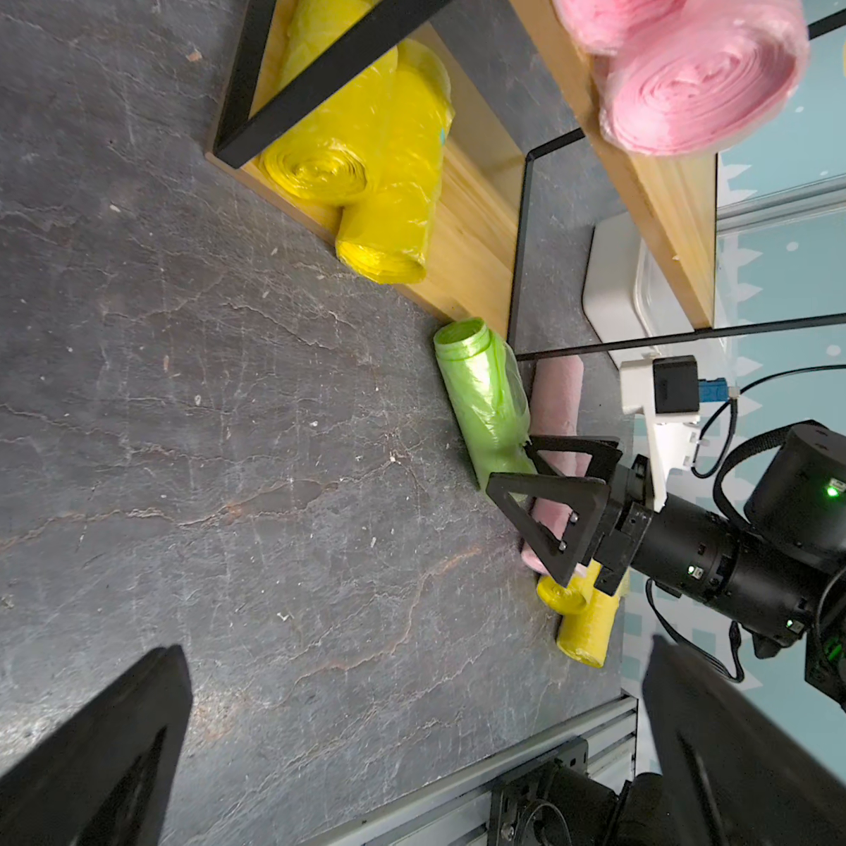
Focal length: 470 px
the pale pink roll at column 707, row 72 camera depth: 0.158 m
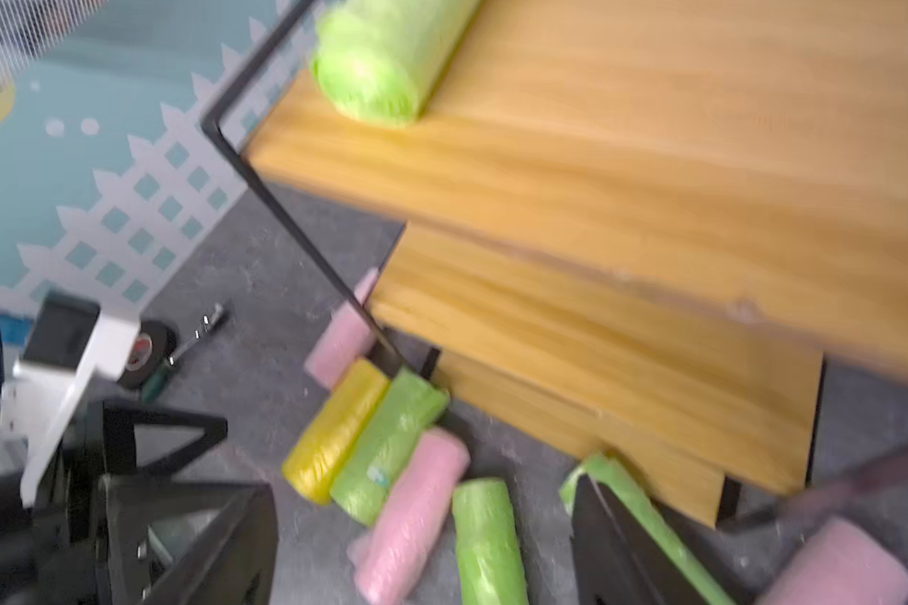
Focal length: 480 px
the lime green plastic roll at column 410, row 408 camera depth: 0.468 m
